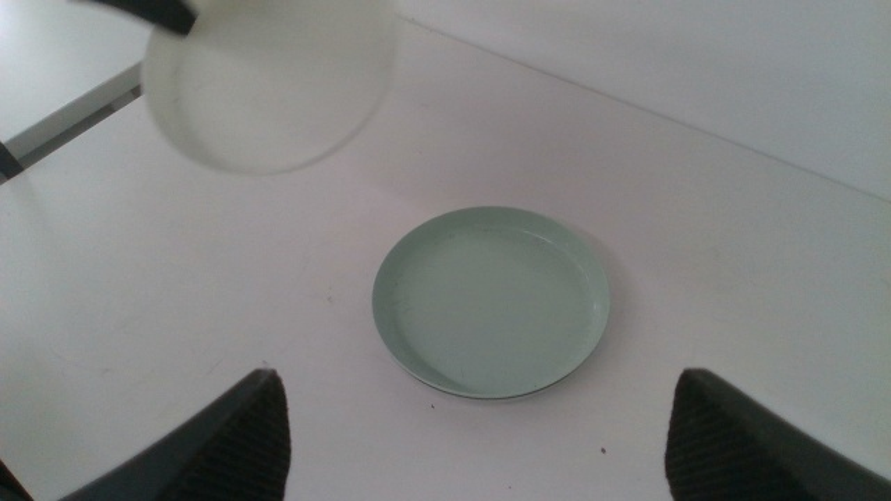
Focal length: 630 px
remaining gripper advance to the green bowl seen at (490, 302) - 37 cm
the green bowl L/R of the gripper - right
